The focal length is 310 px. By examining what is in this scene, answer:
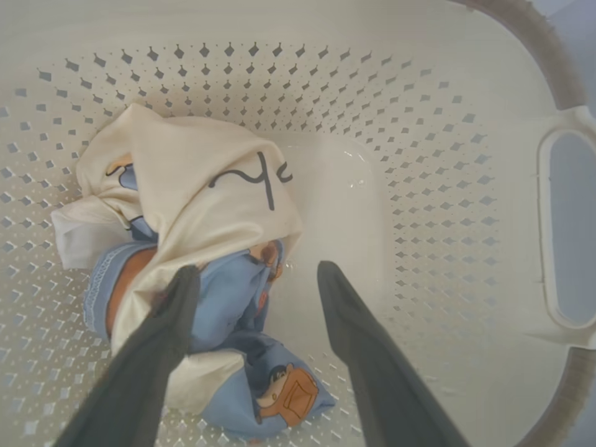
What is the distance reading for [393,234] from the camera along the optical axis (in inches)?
10.43

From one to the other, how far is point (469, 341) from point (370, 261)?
3.46 inches

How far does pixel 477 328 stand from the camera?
21.1cm

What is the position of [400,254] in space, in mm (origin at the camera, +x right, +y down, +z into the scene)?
(84, 26, 264)

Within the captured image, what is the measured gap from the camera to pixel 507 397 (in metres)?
0.180

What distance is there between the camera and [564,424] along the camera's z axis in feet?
0.511

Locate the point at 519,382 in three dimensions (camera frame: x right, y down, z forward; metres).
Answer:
(0.123, 0.088, 0.179)

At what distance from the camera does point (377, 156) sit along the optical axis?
0.816ft

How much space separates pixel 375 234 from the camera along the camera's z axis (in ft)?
0.875

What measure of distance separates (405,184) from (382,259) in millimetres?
66

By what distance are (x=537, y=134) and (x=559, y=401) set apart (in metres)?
0.136

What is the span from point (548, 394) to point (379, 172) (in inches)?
6.71

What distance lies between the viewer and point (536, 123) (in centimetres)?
16.2

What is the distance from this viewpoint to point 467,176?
20.9 centimetres

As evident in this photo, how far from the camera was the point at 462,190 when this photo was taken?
8.48 inches

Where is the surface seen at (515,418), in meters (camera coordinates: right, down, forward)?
(0.116, 0.104, 0.171)
